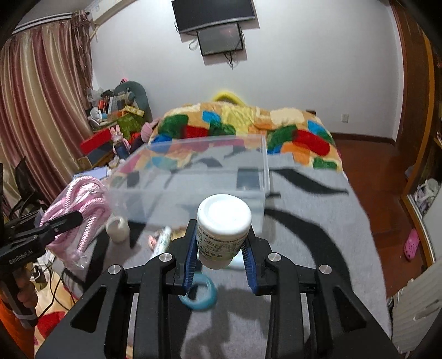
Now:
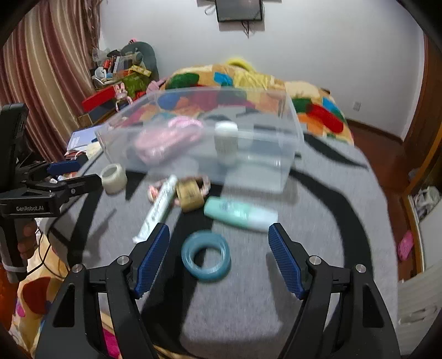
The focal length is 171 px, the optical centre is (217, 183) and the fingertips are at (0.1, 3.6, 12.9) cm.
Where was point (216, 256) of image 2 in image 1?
[206, 291]
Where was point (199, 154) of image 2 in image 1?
[189, 205]
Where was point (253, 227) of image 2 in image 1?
[235, 266]
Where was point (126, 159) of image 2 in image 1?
[127, 212]
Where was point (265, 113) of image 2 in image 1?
[250, 151]
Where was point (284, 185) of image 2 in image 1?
[262, 227]
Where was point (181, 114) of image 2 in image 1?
[174, 157]
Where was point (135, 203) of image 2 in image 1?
[138, 250]
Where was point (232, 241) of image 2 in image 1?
[218, 278]
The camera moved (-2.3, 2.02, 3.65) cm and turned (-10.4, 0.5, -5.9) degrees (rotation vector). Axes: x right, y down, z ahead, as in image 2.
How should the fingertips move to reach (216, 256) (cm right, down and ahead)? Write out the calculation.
In image 1: (206, 291)
Lens distortion: too large to triangulate
Depth by eye ~ 13.9 cm
Right of the camera ~ 0.0 cm
Down from the camera ~ 6.3 cm
From the fingertips = (right, down, depth) - fingertips = (0.0, 6.3, 13.9) - (0.1, 3.6, 12.9) = (-0.1, 2.7, 1.0) cm
Would the fingertips close on that exact spot? no
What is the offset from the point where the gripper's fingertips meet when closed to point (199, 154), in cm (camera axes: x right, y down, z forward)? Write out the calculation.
In image 1: (189, 205)
Lens distortion: too large to triangulate
Depth by eye ~ 17.4 cm
Right of the camera = (x - centre x) * depth / focal length = (199 - 217) * 17.4 / 171 = -1.8 cm
Down from the camera = (y - centre y) * depth / focal length = (154 - 183) * 17.4 / 171 = -3.0 cm
From the fingertips = (right, down, depth) - fingertips = (-1.8, -3.0, 17.4) - (0.1, 3.6, 12.9) = (-1.9, -6.6, 4.5) cm
Would the fingertips close on that exact spot? no
